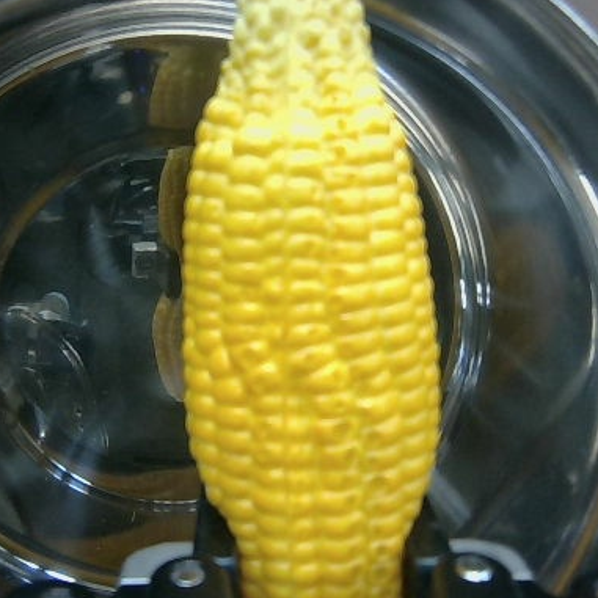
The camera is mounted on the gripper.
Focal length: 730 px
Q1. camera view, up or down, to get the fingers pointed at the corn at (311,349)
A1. Up.

